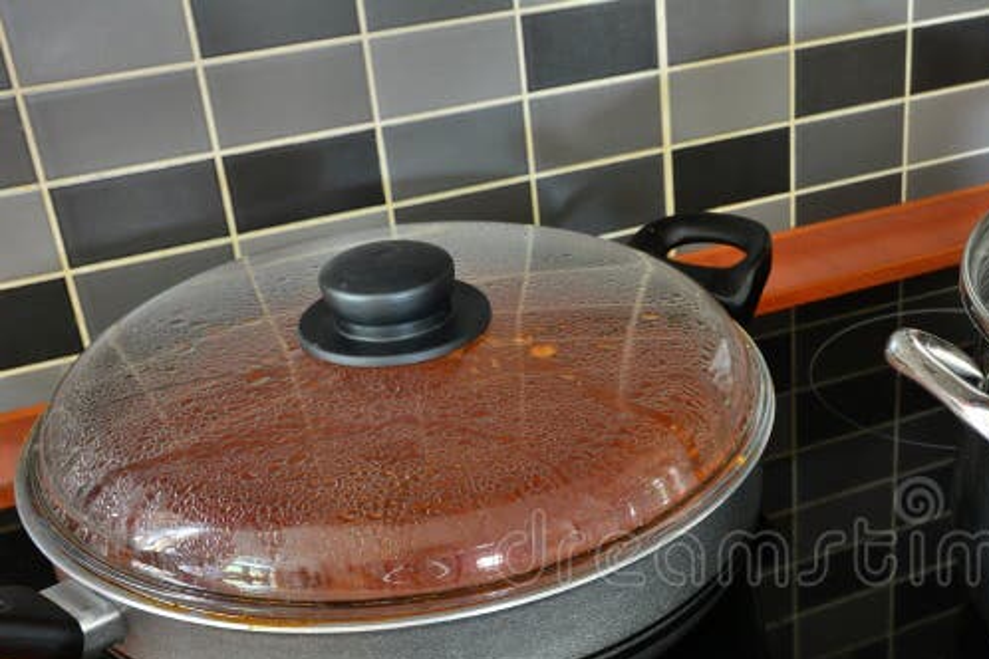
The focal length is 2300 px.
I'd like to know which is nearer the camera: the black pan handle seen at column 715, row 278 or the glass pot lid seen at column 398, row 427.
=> The nearer one is the glass pot lid.
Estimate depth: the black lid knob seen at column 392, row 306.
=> 82.0 centimetres, roughly.
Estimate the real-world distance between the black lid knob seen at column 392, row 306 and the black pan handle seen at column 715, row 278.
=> roughly 17.9 centimetres
